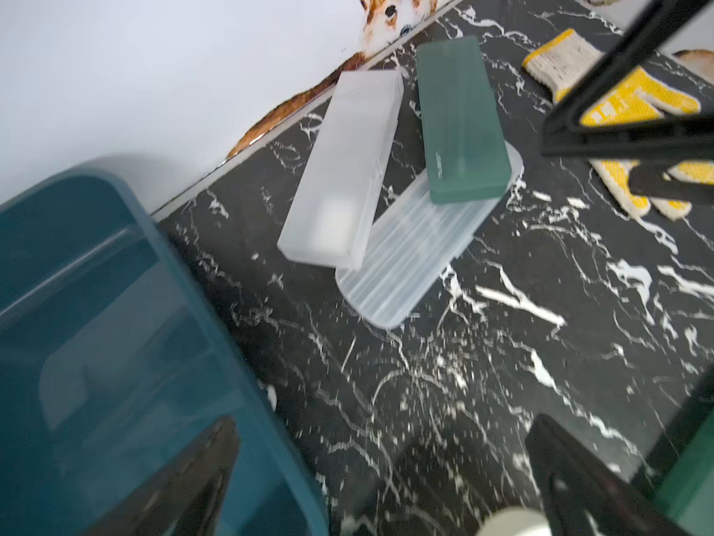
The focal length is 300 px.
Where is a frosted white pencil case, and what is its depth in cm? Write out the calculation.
Location: (421, 235)
Endpoints: (381, 215), (444, 269)
Span in the image = √((444 - 381)² + (269 - 215)²) = 83 px
Real span ≈ 7.5 cm
Distance = focal length × real span / span in the image = 300 × 7.5 / 83 = 27.1 cm
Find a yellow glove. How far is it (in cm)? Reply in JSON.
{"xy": [558, 62], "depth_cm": 34.8}
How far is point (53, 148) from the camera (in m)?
0.240
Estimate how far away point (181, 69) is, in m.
0.264
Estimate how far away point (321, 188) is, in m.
0.263
